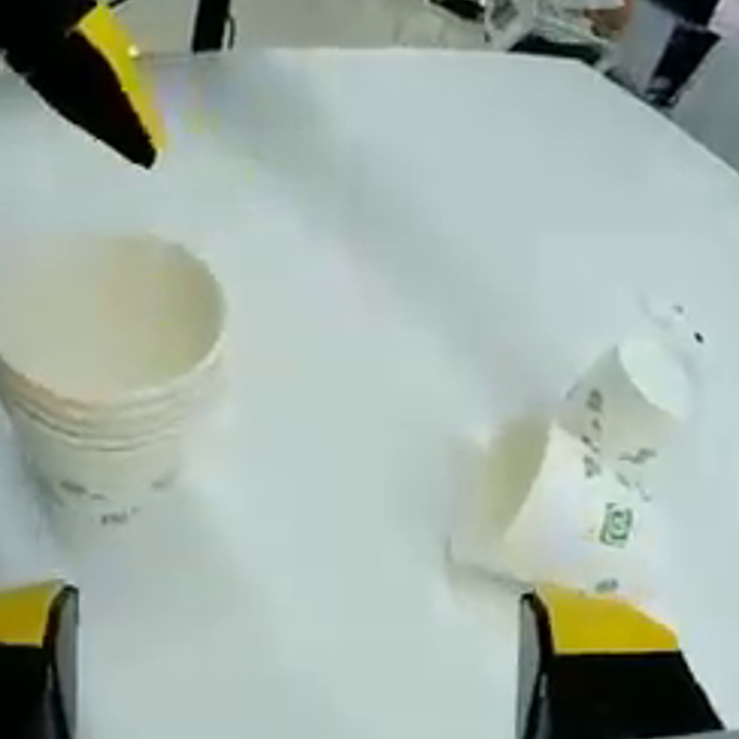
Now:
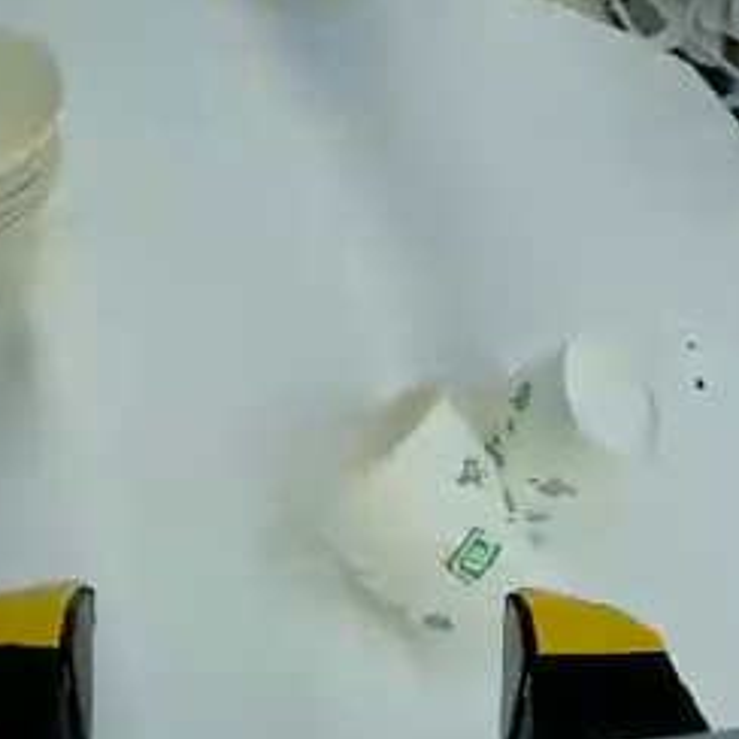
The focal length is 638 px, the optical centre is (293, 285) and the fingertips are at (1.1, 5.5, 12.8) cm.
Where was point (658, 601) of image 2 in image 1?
out of view
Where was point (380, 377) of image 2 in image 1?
[465, 417]
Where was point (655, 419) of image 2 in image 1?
[694, 378]
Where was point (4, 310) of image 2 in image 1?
[176, 474]
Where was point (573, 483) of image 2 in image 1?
[652, 447]
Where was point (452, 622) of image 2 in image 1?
[614, 583]
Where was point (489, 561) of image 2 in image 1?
[627, 524]
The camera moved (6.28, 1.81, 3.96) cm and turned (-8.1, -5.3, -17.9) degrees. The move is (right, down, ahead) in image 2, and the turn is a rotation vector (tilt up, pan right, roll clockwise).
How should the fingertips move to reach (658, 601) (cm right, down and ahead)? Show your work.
Same point in image 1: out of view, so can't triangulate
Depth: about 27.0 cm
Right of the camera: about 19.6 cm
Down from the camera: about 16.9 cm
From the fingertips = (right, down, depth) - fingertips = (19.6, 16.9, 27.0) - (1.1, 5.5, 12.8) = (18.5, 11.4, 14.2) cm
Between the fingers? no
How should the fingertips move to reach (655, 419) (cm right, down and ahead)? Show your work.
Same point in image 1: (694, 378)
Lens distortion: too large to triangulate
Depth: about 21.9 cm
Right of the camera: about 14.3 cm
Down from the camera: about 5.3 cm
From the fingertips = (right, down, depth) - fingertips = (14.3, 5.3, 21.9) - (1.1, 5.5, 12.8) = (13.2, -0.2, 9.1) cm
Between the fingers? no
